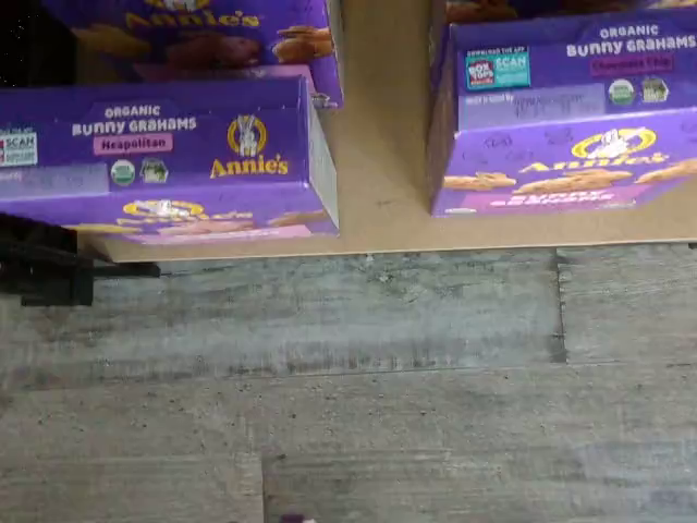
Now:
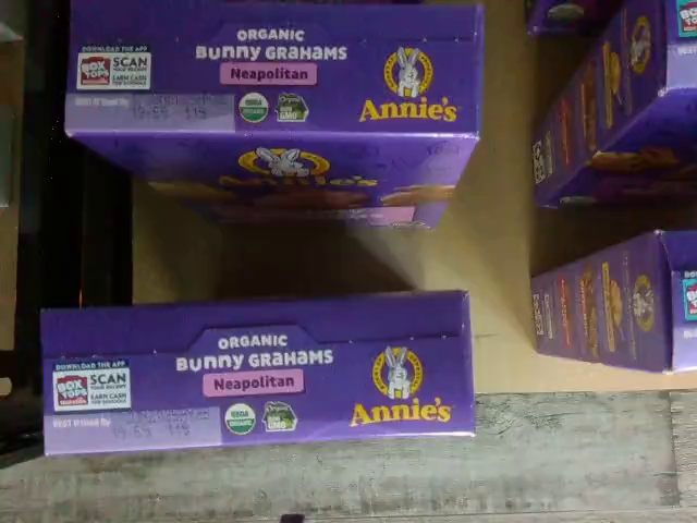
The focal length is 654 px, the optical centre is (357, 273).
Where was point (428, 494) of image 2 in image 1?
[346, 355]
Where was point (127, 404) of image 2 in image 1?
[33, 163]
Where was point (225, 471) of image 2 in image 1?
[167, 339]
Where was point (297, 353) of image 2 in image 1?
[166, 122]
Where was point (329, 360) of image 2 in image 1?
[191, 127]
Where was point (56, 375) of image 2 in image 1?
out of view
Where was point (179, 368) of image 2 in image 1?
[73, 135]
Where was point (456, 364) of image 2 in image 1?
[292, 130]
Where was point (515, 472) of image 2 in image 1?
[422, 335]
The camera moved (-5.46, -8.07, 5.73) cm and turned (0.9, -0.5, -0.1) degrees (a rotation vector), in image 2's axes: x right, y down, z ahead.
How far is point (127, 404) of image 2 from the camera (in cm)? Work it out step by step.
Match in image 1: (33, 163)
Lens distortion: small
Corrected for the turn = (33, 163) rotated by (-0.9, 0.5, 0.1) degrees = (41, 173)
Parallax in y = 173 − 404 = -231 px
Pixels from centre = 173 − 273 = -100 px
Depth = (focal length × move down − pixels from centre × move ahead) / parallax = (654 × (-8.07) − (-100) × 5.73) / (-231) = (-5277.78 − (-573)) / (-231) = -4704.78 / (-231) = 20.4 cm
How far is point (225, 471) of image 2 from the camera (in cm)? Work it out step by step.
Match in image 1: (167, 339)
Lens distortion: small
Corrected for the turn = (167, 339) rotated by (-0.9, 0.5, 0.1) degrees = (173, 349)
Parallax in y = 349 − 471 = -122 px
Pixels from centre = 349 − 273 = 76 px
Depth = (focal length × move down − pixels from centre × move ahead) / parallax = (654 × (-8.07) − 76 × 5.73) / (-122) = (-5277.78 − 435.48) / (-122) = -5713.26 / (-122) = 46.8 cm
